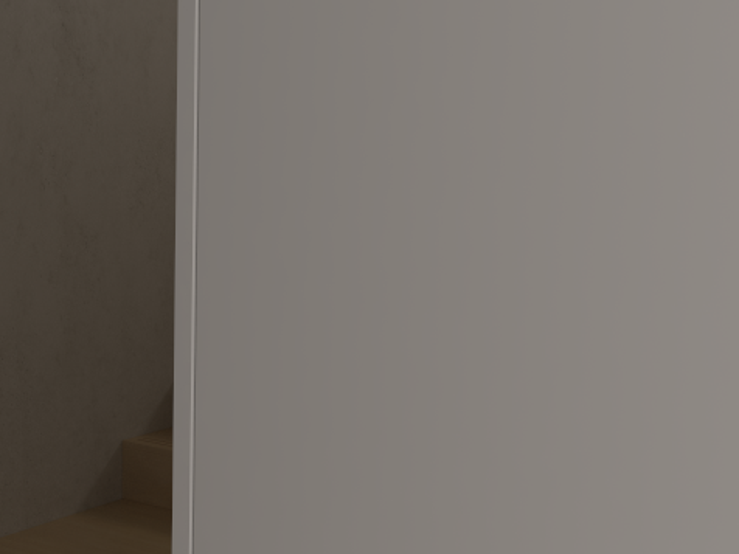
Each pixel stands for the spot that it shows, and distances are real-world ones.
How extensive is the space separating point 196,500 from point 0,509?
3132 millimetres

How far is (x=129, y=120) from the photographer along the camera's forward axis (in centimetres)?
423

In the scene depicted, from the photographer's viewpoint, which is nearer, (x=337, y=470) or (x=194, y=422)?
(x=337, y=470)

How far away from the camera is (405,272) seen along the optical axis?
908mm

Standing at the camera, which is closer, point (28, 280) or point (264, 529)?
point (264, 529)

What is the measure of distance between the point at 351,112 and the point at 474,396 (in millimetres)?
205

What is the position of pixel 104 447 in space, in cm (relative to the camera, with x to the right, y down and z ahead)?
(-79, 51, 430)

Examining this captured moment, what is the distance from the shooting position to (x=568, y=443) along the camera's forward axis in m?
0.85

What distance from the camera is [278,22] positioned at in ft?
3.12

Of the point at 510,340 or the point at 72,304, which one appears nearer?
the point at 510,340

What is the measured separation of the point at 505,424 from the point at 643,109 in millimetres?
220

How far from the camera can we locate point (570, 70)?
82cm

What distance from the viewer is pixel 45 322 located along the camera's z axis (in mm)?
4061

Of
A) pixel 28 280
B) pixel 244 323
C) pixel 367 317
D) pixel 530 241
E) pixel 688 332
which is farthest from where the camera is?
pixel 28 280

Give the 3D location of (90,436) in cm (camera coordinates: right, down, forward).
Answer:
(-82, 47, 424)

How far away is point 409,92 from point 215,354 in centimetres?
25

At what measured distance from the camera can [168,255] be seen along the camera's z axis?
4428 millimetres

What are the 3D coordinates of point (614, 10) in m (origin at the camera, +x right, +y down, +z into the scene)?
(0.14, -0.16, 0.80)

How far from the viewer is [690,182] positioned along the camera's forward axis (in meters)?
0.78

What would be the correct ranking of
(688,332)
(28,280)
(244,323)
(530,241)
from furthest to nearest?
(28,280)
(244,323)
(530,241)
(688,332)

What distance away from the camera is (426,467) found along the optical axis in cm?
91

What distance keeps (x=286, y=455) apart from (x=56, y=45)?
3205 mm

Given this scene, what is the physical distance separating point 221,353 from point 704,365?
37 cm
